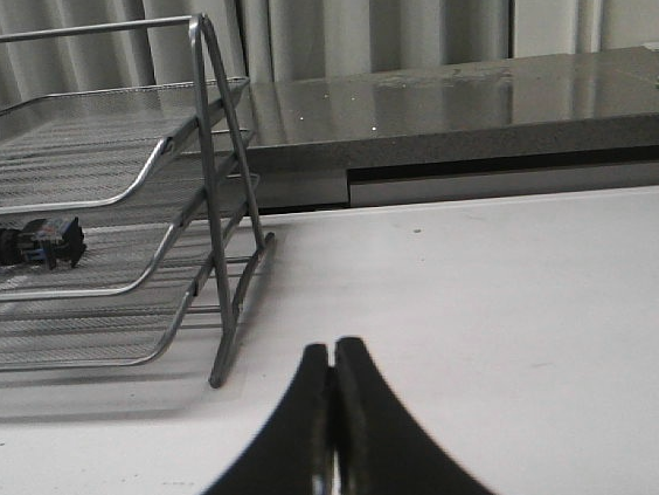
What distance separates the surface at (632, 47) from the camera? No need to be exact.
roughly 1.19 metres

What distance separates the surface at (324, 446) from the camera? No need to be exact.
roughly 0.08 metres

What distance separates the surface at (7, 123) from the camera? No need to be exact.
roughly 0.61 metres

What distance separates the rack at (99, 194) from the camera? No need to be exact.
roughly 0.40 metres

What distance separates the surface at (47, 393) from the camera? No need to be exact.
roughly 0.46 metres

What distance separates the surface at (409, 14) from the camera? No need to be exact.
roughly 1.24 metres

